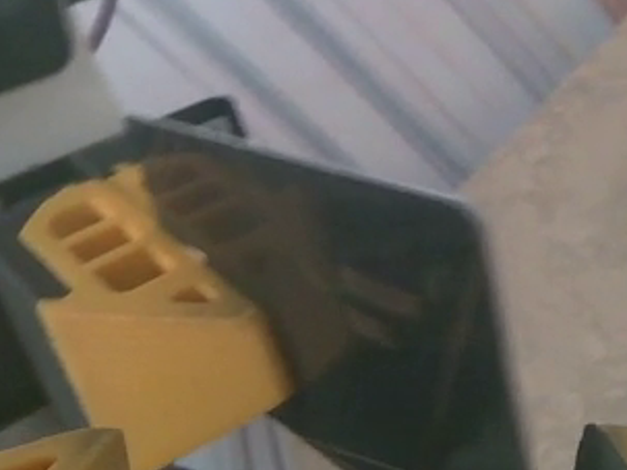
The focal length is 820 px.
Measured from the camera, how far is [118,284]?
0.467 ft

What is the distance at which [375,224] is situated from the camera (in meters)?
0.088

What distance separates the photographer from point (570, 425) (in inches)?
18.21

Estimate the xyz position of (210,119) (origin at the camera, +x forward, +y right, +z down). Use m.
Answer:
(0.218, -0.028, -0.031)

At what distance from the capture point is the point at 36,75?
0.576ft

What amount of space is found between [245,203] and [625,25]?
66.1 centimetres

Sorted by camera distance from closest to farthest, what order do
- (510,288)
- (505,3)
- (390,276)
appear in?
(390,276)
(510,288)
(505,3)

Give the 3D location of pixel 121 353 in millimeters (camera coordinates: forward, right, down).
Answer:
(131, -30, 18)

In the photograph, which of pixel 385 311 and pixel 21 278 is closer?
pixel 385 311

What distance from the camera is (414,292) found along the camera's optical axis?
88 millimetres

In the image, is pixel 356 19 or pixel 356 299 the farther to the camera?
pixel 356 19

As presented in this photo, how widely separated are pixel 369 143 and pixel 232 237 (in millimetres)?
648

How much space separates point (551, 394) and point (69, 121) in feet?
1.254

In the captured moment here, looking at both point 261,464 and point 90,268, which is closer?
point 90,268

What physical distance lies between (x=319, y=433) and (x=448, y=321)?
0.051m

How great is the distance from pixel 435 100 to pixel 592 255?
0.272 meters

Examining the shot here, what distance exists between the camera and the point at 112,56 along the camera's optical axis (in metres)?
0.694

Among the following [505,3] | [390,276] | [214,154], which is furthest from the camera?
[505,3]

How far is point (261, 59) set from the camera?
715mm

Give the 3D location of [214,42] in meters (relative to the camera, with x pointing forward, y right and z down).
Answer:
(0.703, -0.086, -0.168)

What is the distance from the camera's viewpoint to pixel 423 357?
0.093m

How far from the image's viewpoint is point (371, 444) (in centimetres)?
11.6
